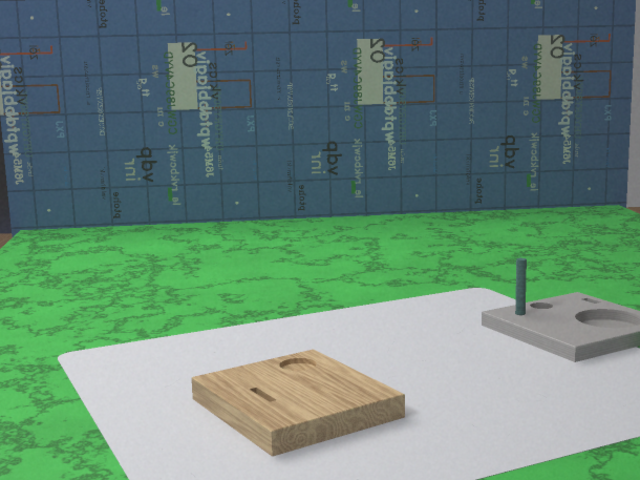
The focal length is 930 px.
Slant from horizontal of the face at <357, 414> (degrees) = 89°
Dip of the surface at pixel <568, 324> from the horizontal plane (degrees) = 0°
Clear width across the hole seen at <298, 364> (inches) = 1 inch
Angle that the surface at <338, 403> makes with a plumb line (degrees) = 90°
